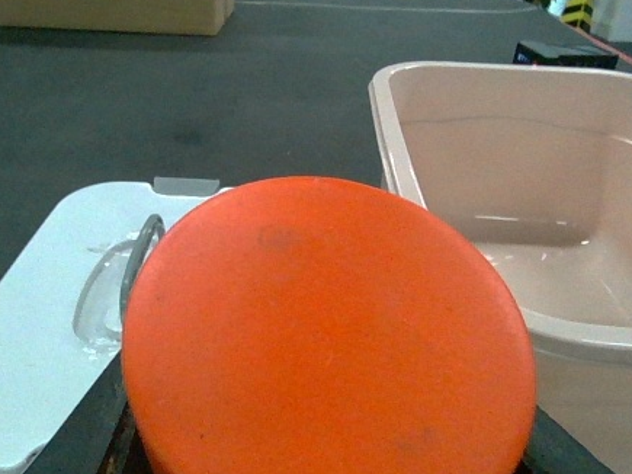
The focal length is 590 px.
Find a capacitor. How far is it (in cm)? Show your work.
Location: (329, 364)
Edges: (124, 367), (535, 367)
Span in pixels = 535 − 124 = 411 px
Actual span ≈ 4.5 cm
Distance from the camera = focal length × actual span / span in pixels = 590 × 4.5 / 411 = 6.5 cm
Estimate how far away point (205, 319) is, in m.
0.064
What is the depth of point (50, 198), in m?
0.601
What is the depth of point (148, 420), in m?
0.061
